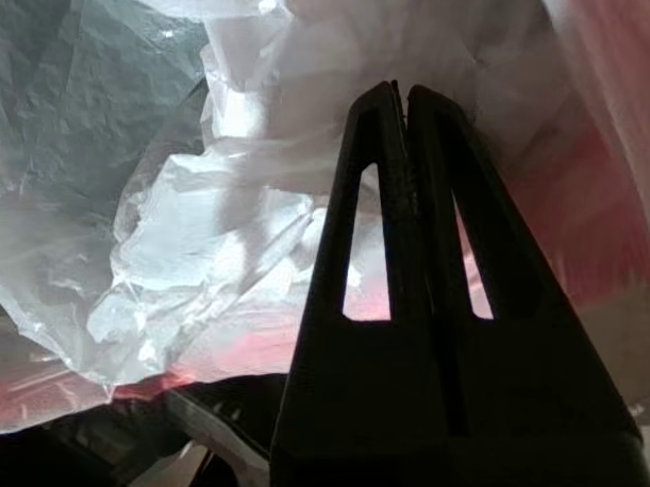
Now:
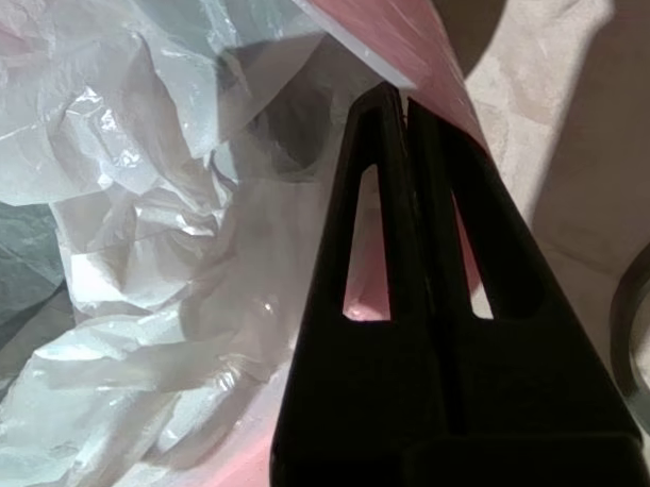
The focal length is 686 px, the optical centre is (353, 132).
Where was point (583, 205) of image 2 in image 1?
out of view
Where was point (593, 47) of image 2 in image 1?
out of view
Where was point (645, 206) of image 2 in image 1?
out of view
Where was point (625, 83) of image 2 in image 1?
out of view
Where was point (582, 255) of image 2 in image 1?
out of view
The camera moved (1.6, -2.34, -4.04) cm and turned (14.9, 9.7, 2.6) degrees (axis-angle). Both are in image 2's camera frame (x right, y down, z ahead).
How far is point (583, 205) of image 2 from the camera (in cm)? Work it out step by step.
Same point in image 1: out of view, so can't triangulate
Depth by eye ~ 42.6 cm
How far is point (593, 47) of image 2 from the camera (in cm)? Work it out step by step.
Same point in image 1: out of view, so can't triangulate
Depth by eye ~ 37.7 cm
